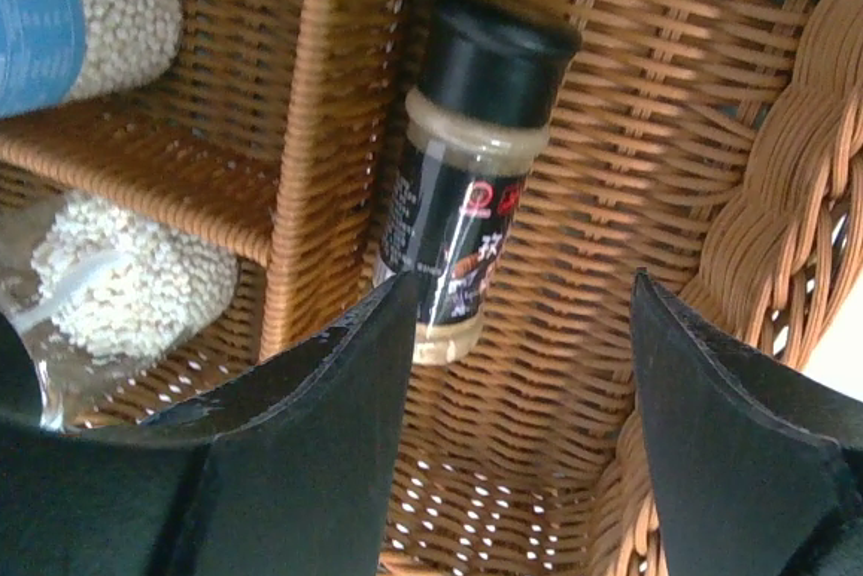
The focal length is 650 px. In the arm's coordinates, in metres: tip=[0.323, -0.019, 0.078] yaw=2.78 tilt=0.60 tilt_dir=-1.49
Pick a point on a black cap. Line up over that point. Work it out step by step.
Black cap: pixel (503, 49)
Going straight down, the gripper lands at: (575, 214)
Error right in the picture ≈ -0.010 m
Error up in the picture ≈ 0.053 m
Picture right, in the arm's axes = (cos(yaw), sin(yaw)) = (cos(2.78), sin(2.78)) = (-0.935, 0.354)
Picture up, in the arm's axes = (-sin(yaw), cos(yaw)) = (-0.354, -0.935)
Move = error right × picture right + error up × picture up = -0.010 × (-0.935, 0.354) + 0.053 × (-0.354, -0.935) = (-0.009, -0.053) m
Goal = tip + move = (0.323, -0.019) + (-0.009, -0.053) = (0.314, -0.072) m
Distance to move = √((-0.009)² + (-0.053)²) = 0.054 m
Lined up to begin with (within 0.02 m)? 0.054 ≥ 0.02, so no
